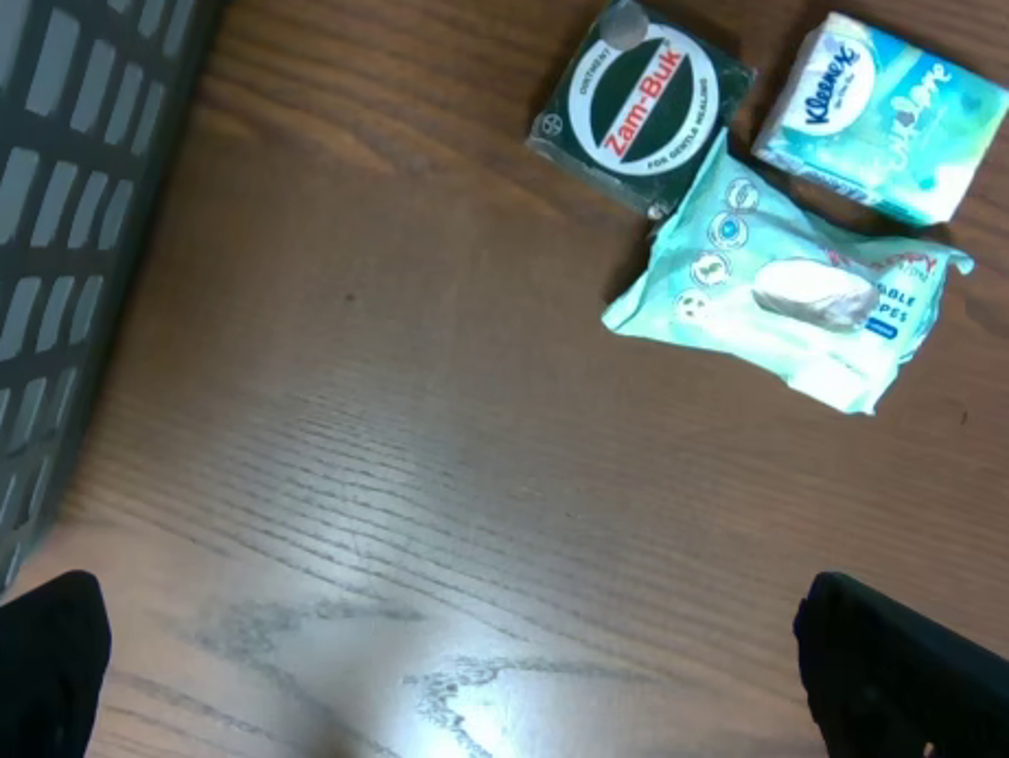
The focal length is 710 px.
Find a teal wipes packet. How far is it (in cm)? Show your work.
Pixel: (793, 294)
Opposite edges: (660, 228), (910, 353)
Size in the image = √((910 − 660)² + (353 − 228)²) = 280 px
True size ≈ 10.2 cm
Distance = focal length × true size / size in the image = 710 × 10.2 / 280 = 25.9 cm
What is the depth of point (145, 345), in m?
0.31
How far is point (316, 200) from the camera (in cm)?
30.0
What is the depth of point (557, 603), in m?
0.31
